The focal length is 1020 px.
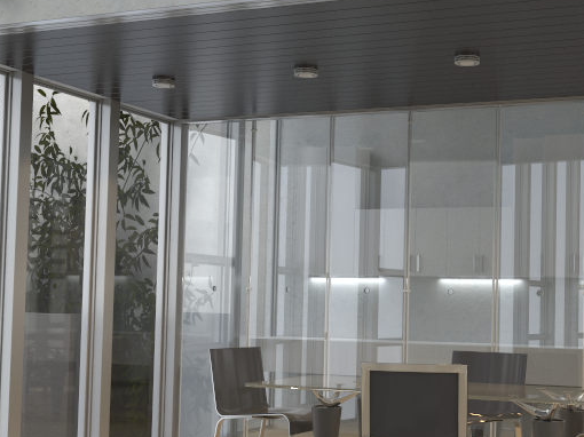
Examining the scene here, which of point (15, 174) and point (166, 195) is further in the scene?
point (166, 195)

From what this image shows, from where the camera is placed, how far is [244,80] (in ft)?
22.6

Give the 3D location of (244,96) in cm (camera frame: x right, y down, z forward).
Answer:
(-33, -87, 742)

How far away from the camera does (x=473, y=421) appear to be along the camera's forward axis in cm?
592

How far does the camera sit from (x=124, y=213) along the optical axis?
26.3ft

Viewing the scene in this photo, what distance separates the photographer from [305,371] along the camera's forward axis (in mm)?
7817

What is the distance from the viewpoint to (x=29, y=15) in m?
5.70

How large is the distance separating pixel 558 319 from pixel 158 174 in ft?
11.3

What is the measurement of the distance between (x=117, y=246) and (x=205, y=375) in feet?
4.13

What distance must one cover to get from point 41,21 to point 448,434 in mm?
3073

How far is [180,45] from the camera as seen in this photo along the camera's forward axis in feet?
19.8

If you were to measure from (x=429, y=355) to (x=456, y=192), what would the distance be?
47.4 inches

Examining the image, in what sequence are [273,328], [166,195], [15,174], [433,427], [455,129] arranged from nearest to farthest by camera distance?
1. [433,427]
2. [15,174]
3. [455,129]
4. [273,328]
5. [166,195]

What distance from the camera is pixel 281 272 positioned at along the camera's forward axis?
7968mm

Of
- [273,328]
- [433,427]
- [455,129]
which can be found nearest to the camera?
[433,427]

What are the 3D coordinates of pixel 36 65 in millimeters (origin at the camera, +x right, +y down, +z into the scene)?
(-1617, -969, 6721)

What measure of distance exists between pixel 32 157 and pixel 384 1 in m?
3.15

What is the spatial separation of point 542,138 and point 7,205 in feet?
12.0

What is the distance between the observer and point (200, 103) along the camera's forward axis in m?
7.74

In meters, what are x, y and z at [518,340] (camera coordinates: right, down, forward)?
(1.60, 0.86, 7.05)

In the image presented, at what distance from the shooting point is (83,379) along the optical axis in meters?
7.54

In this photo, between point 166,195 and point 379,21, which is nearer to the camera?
point 379,21

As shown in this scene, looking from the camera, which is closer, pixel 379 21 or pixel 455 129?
pixel 379 21
